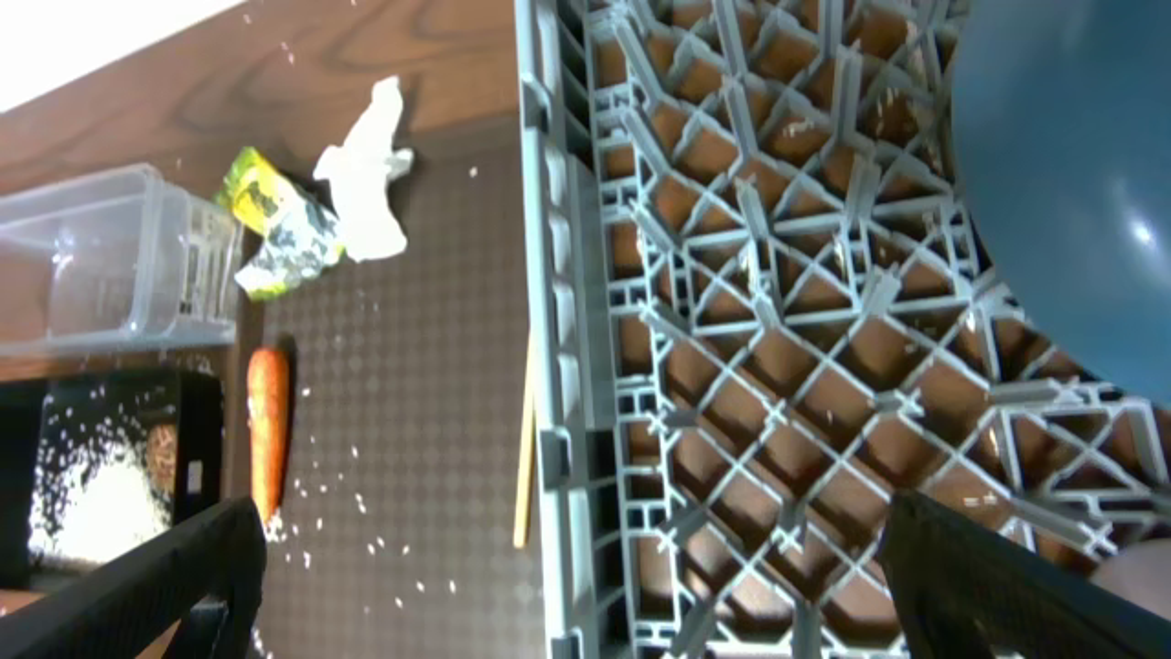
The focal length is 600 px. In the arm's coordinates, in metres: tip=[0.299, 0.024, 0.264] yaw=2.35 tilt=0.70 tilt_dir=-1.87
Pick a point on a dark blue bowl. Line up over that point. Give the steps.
Dark blue bowl: at (1080, 165)
Where the gripper would land: (752, 466)
Gap right in the image ~ 0.118 m
Gap up in the image ~ 0.101 m
Image right, in the arm's axes = (cos(yaw), sin(yaw)) = (cos(2.35), sin(2.35)) = (-0.703, 0.711)
Image up, in the arm's axes = (-sin(yaw), cos(yaw)) = (-0.711, -0.703)
Move = gap right * image right + gap up * image up = 0.118 * (-0.703, 0.711) + 0.101 * (-0.711, -0.703) = (-0.155, 0.013) m
New position = tip + move = (0.299, 0.024) + (-0.155, 0.013) = (0.144, 0.037) m
Distance to move = sqrt((-0.155)**2 + 0.013**2) = 0.156 m
Lined up before the move (within 0.02 m)? 0.156 >= 0.02, so no
